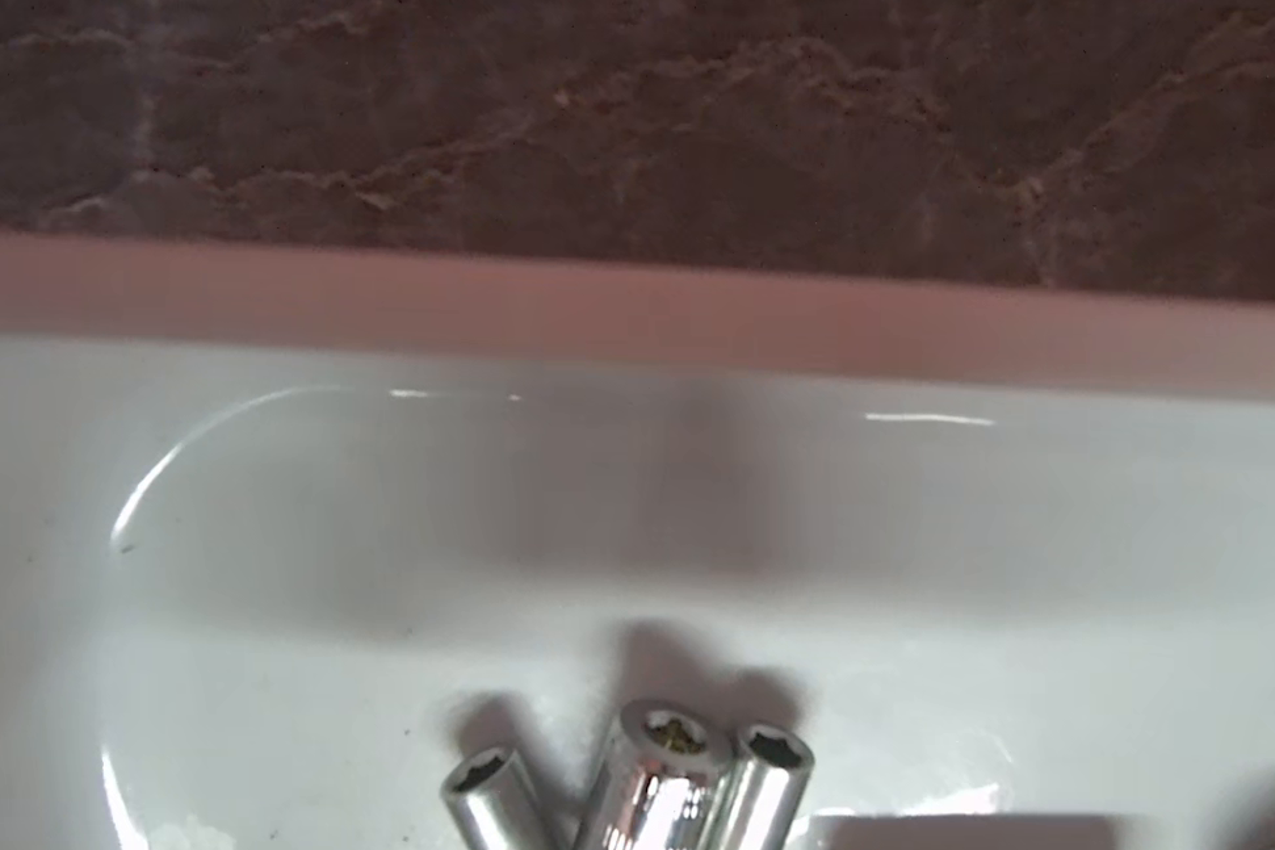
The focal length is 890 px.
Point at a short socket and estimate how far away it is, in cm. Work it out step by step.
Location: (663, 760)
Edges: (587, 805), (698, 841)
Apparent size = √((698 − 587)² + (841 − 805)²) = 117 px
True size ≈ 1.6 cm
Distance from the camera = focal length × true size / apparent size = 890 × 1.6 / 117 = 12.2 cm
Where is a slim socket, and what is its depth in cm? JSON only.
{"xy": [489, 792], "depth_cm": 12.5}
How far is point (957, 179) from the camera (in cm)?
11.6
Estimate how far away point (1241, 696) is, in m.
0.132
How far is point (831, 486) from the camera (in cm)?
12.3
